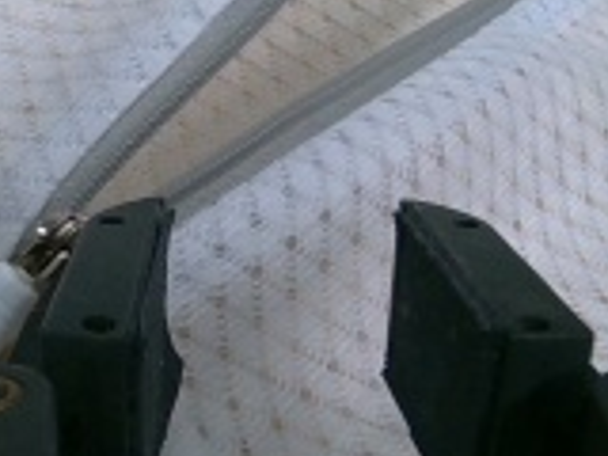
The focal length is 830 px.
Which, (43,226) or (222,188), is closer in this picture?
(43,226)

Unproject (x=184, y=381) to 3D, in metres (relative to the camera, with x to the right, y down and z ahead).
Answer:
(-0.017, 0.021, 0.112)

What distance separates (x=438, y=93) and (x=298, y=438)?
2.68 inches

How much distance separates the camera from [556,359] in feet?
0.26

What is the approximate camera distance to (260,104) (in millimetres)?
146

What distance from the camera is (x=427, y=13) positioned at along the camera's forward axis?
0.537 ft

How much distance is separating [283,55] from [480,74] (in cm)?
3.7

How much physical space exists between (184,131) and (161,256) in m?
0.05

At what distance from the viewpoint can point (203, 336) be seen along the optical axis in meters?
0.11

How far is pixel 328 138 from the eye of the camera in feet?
0.45

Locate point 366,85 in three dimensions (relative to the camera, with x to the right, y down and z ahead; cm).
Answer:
(1.1, -2.5, 15.1)

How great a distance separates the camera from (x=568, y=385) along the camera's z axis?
0.08m

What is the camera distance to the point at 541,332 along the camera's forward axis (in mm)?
78

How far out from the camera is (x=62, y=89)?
130mm

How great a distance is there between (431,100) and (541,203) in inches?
1.05

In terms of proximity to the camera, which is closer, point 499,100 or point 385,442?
point 385,442

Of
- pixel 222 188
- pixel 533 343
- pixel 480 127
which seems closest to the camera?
pixel 533 343
